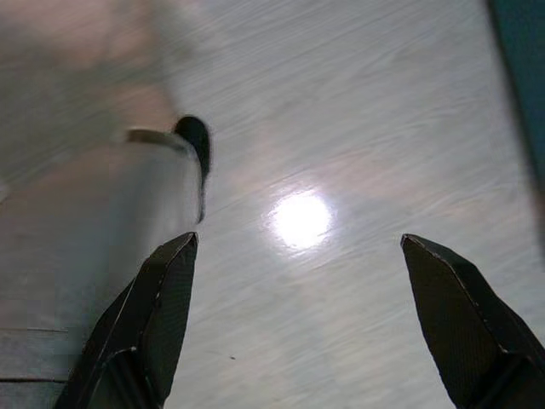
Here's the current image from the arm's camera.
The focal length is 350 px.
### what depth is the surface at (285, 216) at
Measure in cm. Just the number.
63.4

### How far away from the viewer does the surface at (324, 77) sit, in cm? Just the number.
60.0

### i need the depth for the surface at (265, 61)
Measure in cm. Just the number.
58.7

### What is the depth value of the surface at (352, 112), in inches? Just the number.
24.2

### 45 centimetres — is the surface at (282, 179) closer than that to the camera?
nope

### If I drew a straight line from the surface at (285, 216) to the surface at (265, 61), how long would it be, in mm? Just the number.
273

